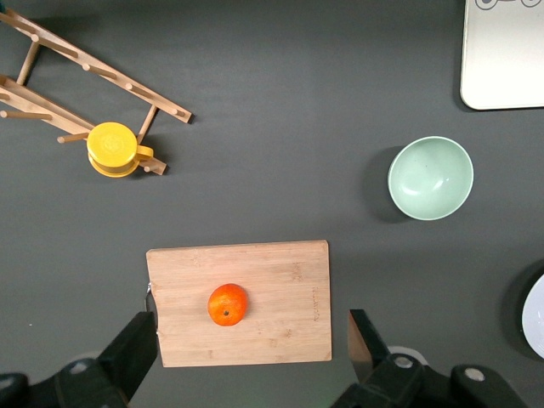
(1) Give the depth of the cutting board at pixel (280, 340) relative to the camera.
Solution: approx. 624mm
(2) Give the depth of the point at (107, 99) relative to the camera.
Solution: approx. 558mm
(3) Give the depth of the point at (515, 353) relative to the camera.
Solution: approx. 636mm
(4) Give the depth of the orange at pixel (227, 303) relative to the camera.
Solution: approx. 554mm
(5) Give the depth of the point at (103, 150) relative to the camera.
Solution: approx. 460mm
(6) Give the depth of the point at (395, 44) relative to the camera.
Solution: approx. 535mm
